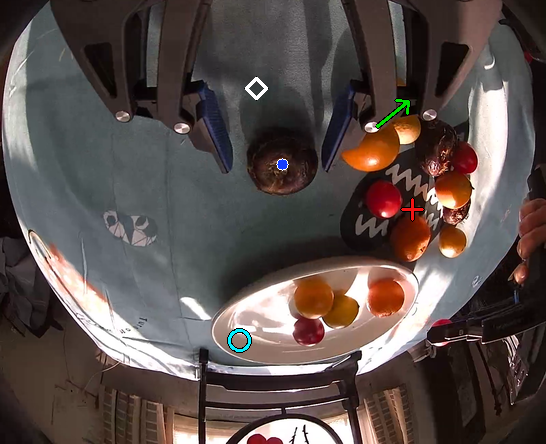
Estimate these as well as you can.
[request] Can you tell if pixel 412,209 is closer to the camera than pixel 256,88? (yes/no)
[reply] no
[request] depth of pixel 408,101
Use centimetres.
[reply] 6.3 cm
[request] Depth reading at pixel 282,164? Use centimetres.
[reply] 11.5 cm
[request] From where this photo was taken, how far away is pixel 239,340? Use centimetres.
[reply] 25.4 cm
